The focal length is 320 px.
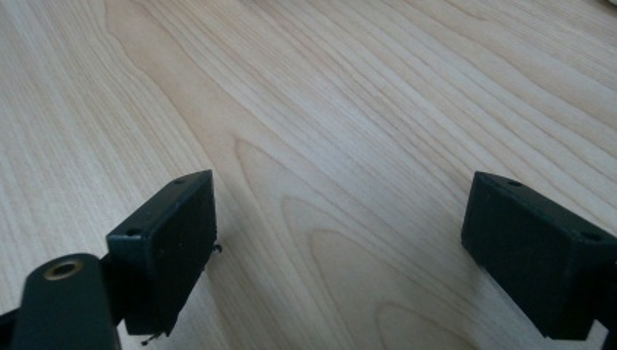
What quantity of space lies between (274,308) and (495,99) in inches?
4.54

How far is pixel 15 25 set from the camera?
0.161 metres

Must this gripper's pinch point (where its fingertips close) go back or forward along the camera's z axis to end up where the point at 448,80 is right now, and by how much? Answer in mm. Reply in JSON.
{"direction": "forward", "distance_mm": 20}

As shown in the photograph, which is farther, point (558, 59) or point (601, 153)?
point (558, 59)

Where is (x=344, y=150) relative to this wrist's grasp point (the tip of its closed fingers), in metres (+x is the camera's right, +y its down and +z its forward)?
(0.005, -0.015, 0.006)

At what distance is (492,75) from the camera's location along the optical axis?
133 millimetres

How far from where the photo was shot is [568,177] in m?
0.110

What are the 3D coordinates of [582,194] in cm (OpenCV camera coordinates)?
(9.3, 0.7, 10.6)

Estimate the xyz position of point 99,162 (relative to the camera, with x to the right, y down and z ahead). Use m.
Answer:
(-0.079, -0.005, 0.120)

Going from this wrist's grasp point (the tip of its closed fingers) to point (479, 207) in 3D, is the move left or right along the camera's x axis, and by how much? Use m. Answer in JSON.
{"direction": "right", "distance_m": 0.035}

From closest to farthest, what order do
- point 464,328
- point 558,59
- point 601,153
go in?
1. point 464,328
2. point 601,153
3. point 558,59

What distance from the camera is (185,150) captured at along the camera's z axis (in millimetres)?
121

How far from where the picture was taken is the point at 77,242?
10.5 cm

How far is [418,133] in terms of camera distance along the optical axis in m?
0.120

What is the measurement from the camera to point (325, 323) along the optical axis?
9.1 cm

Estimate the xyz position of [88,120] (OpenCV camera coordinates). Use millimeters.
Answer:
(-91, -22, 130)

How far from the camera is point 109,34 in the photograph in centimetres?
15.5

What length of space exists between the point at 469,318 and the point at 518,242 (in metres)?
0.033

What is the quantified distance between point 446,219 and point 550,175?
0.140ft

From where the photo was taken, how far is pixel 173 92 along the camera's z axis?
13.5cm

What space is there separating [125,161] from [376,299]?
10.2 cm

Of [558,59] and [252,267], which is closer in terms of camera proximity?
[252,267]

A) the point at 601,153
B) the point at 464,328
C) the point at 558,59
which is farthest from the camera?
the point at 558,59

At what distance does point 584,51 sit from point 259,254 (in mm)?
162

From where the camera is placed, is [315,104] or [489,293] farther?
[315,104]

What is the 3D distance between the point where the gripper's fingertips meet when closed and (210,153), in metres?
0.048

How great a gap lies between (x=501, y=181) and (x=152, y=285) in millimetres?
83
